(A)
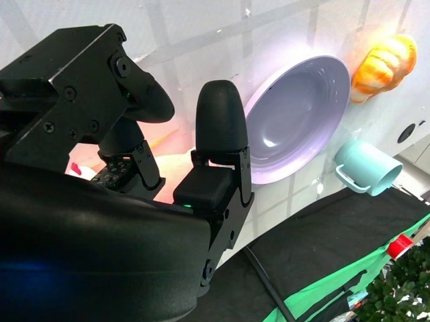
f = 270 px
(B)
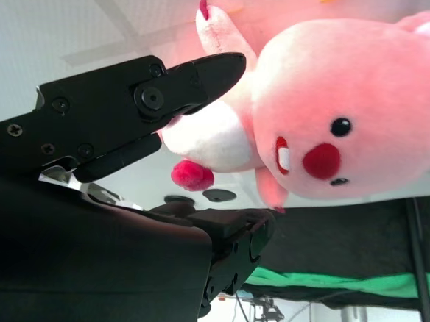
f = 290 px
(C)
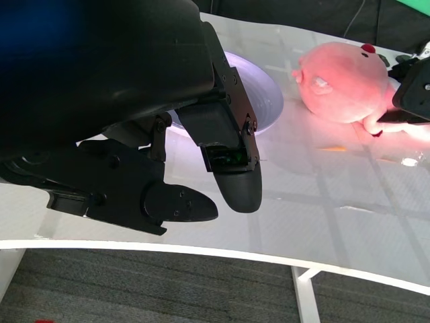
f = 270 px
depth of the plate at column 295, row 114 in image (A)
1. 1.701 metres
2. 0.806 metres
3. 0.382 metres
3
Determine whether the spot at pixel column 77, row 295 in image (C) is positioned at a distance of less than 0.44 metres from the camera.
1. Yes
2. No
2
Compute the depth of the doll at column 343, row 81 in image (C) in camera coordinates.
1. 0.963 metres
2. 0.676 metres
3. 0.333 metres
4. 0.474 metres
3
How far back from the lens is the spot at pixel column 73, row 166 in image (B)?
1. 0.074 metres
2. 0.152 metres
1
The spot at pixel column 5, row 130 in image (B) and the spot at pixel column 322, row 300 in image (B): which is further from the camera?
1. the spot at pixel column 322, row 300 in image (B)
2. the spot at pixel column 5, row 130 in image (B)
1
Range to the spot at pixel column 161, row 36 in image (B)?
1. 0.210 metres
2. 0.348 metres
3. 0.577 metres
1
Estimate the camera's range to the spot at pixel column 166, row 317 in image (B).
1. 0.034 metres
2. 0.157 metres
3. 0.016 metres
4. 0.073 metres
4
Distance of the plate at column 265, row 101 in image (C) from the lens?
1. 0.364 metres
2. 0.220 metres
1
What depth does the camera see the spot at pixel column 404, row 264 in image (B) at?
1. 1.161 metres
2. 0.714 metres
2
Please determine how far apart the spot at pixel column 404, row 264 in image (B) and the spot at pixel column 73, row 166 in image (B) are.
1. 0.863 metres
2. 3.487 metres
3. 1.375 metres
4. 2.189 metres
1
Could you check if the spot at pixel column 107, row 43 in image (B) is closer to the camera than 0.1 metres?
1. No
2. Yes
1
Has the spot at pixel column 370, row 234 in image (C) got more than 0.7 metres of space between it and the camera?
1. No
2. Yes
1
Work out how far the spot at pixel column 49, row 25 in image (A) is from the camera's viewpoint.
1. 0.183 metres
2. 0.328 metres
1
